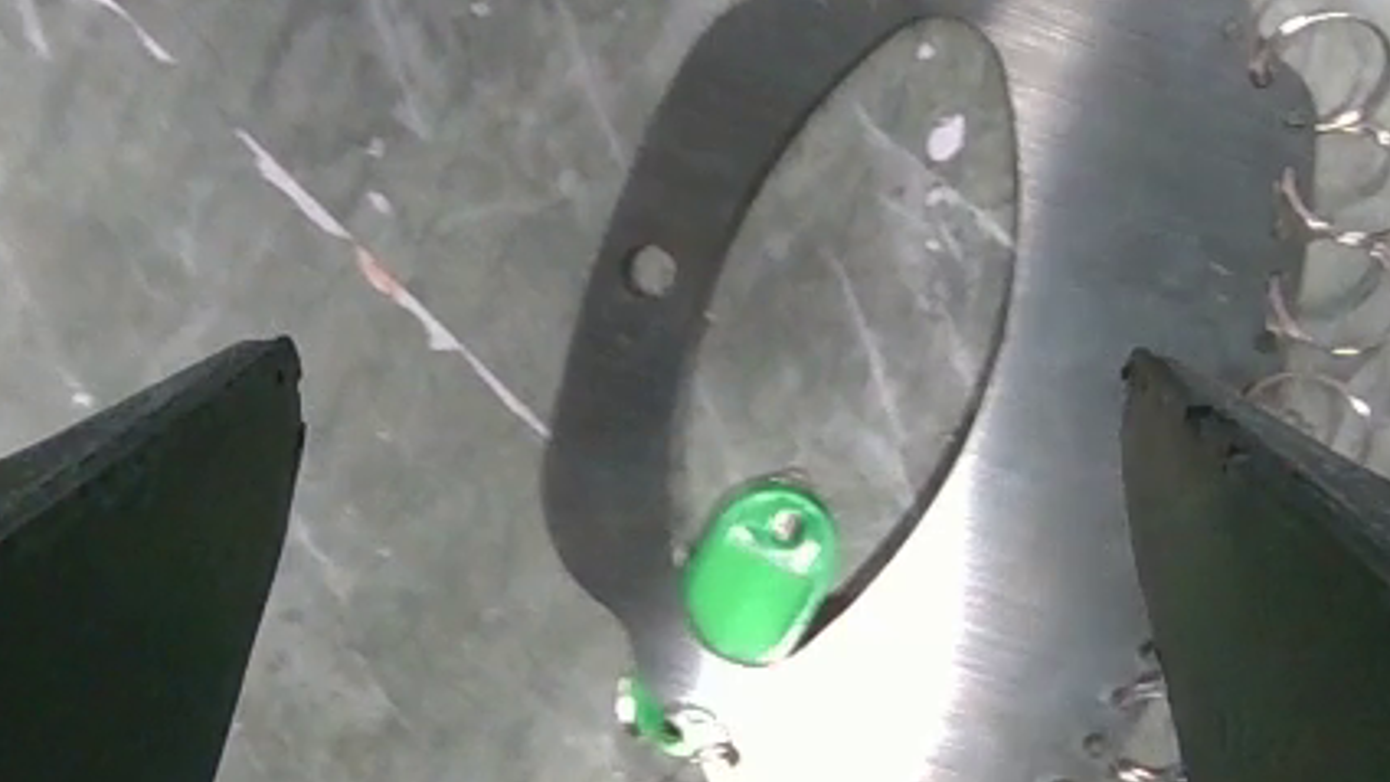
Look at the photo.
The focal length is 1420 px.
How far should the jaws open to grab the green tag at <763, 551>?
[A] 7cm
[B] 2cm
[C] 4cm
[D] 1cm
[B] 2cm

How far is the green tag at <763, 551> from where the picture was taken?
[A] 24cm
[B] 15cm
[A] 24cm

